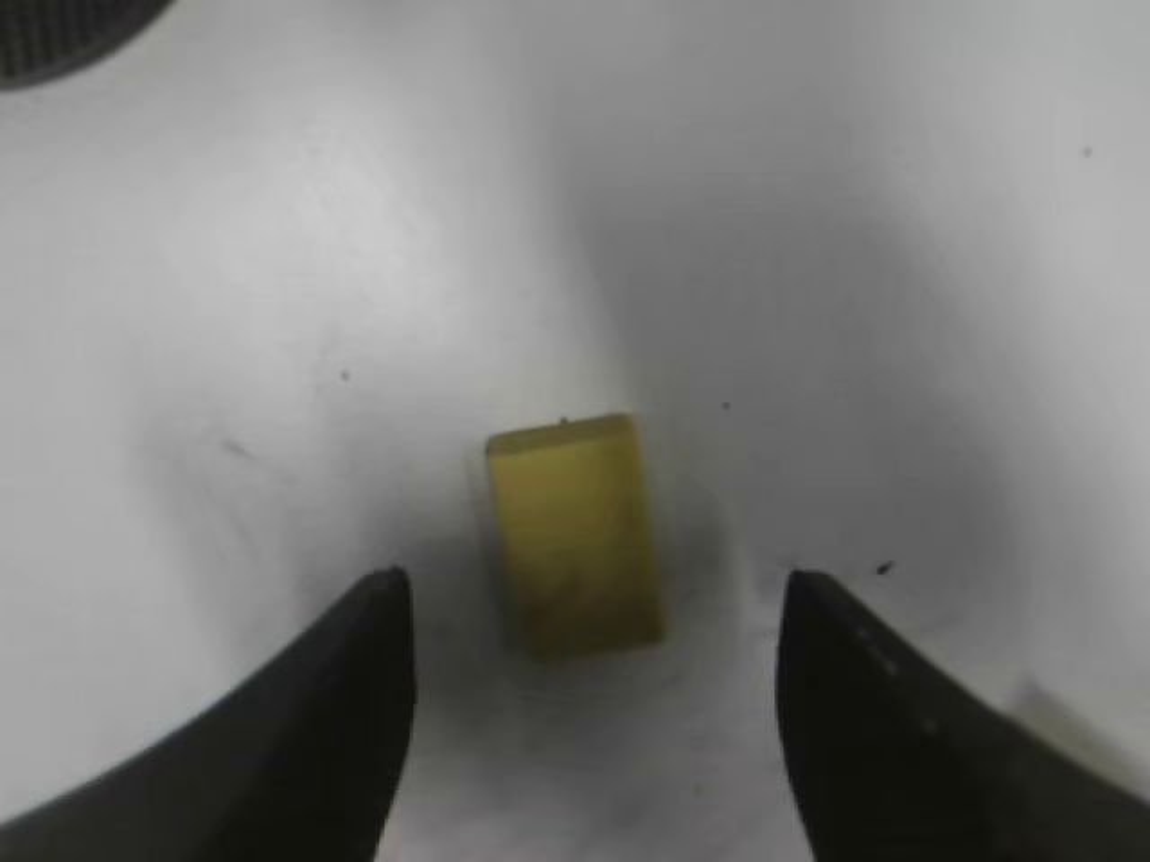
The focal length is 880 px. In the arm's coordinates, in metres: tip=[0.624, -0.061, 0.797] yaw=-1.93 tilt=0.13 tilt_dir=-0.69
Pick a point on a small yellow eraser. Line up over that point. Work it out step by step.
Small yellow eraser: pixel (572, 532)
Where the gripper would land: (586, 580)
Gap right in the image ≈ -0.002 m
Gap up in the image ≈ 0.008 m
Image right, in the arm's axes = (cos(yaw), sin(yaw)) = (cos(-1.93), sin(-1.93)) = (-0.352, -0.936)
Image up, in the arm's axes = (-sin(yaw), cos(yaw)) = (0.936, -0.352)
Move = gap right × image right + gap up × image up = -0.002 × (-0.352, -0.936) + 0.008 × (0.936, -0.352) = (0.008, -0.001) m
Goal = tip + move = (0.624, -0.061) + (0.008, -0.001) = (0.632, -0.062) m
Distance to move = √(0.008² + (-0.001)²) = 0.008 m
Lined up before the move (within 0.02 m)? 0.008 < 0.02, so yes
